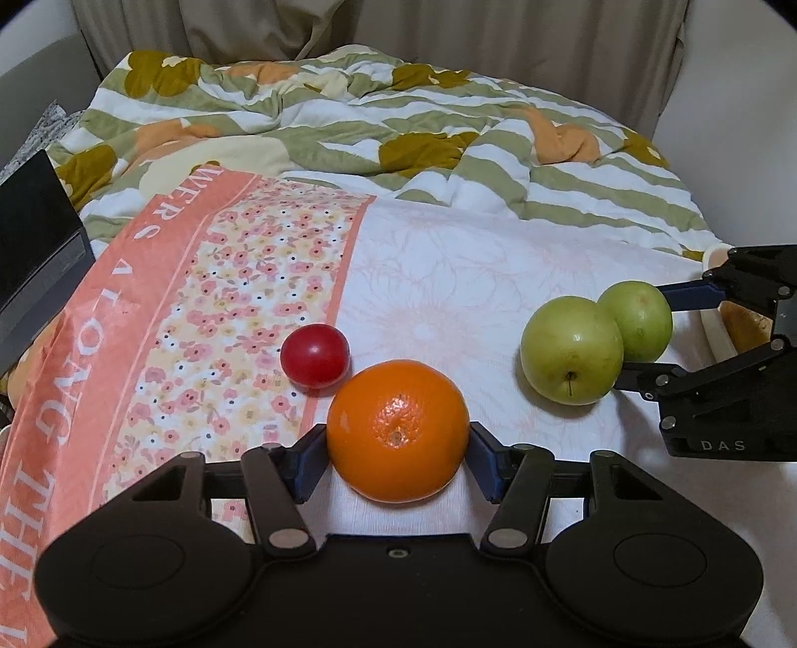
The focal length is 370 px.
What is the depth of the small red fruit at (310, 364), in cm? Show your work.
Actual size ≈ 3.4 cm
Edge pixels: (290, 382), (343, 335)
Apparent size = sqrt((343 - 290)^2 + (382 - 335)^2) = 71 px
Depth = focal length * actual size / apparent size = 370 * 3.4 / 71 = 17.7 cm
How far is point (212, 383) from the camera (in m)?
0.18
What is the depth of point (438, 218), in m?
0.26
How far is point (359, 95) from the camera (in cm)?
77.0
